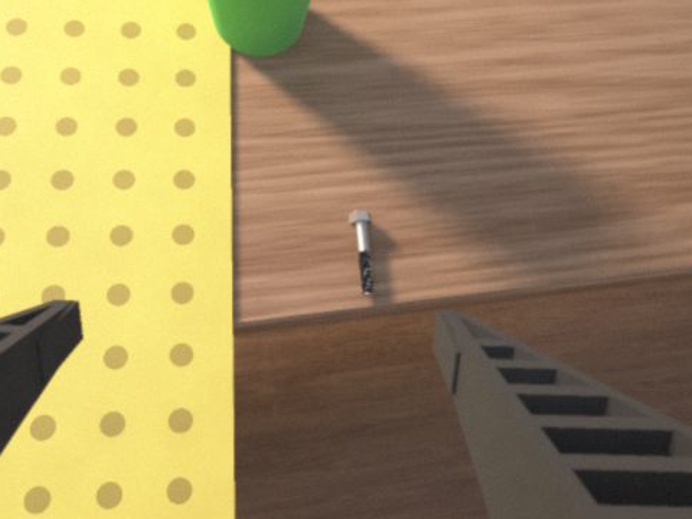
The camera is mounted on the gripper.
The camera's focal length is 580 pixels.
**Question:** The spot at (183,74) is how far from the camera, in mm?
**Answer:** 281 mm.

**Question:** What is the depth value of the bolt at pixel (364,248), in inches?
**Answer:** 10.4 in.

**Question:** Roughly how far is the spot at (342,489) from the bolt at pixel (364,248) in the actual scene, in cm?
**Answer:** 98.0 cm.

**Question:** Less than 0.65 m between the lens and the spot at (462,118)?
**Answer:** Yes.

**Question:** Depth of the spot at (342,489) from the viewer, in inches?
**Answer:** 44.5 in.

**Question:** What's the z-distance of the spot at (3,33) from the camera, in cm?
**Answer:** 27.3 cm.

